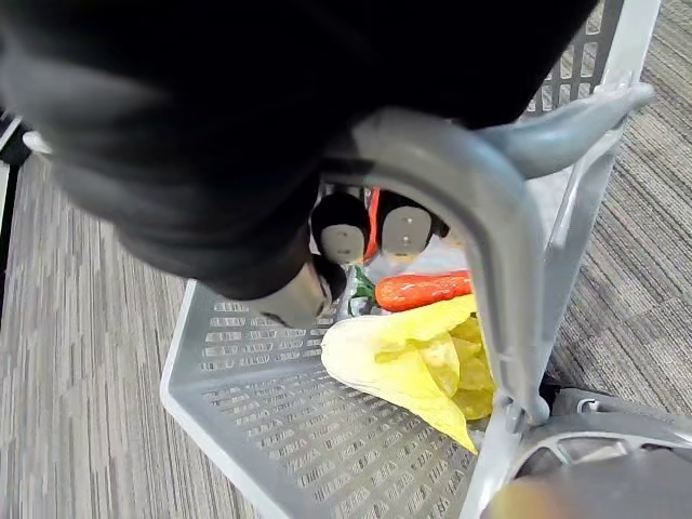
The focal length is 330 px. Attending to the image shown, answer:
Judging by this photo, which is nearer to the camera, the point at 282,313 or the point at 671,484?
the point at 282,313

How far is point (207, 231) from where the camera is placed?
6.0cm

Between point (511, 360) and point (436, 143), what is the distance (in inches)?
2.41

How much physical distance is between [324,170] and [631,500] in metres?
0.203

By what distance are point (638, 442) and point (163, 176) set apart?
9.95 inches

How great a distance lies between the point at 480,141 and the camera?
5.4 cm

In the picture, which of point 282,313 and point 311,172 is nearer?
point 311,172

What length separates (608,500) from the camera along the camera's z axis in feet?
0.488

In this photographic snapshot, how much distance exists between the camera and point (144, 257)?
0.069m

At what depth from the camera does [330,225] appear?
0.300ft

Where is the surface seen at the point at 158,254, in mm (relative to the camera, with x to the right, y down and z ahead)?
(-37, -4, 67)

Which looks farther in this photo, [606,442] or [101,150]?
[606,442]

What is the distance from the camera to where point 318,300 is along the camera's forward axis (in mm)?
105

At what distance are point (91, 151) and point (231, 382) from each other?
0.939 ft

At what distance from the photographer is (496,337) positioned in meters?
0.080

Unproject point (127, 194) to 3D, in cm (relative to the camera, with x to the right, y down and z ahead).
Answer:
(-3.6, -1.3, 5.5)

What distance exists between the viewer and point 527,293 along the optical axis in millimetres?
69
